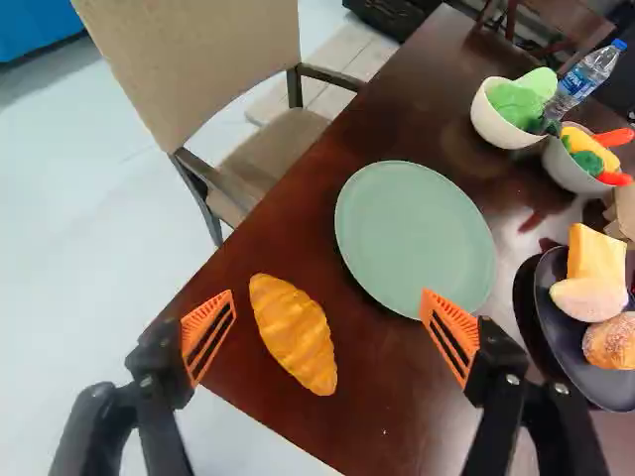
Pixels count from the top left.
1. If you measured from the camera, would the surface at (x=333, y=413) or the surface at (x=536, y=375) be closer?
The surface at (x=333, y=413).
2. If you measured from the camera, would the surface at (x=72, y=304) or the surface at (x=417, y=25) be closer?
The surface at (x=72, y=304).
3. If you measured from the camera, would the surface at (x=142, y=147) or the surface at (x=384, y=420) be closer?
The surface at (x=384, y=420).
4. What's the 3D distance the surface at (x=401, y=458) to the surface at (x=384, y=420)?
0.04m.
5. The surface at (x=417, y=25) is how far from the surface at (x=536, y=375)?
2.40m.
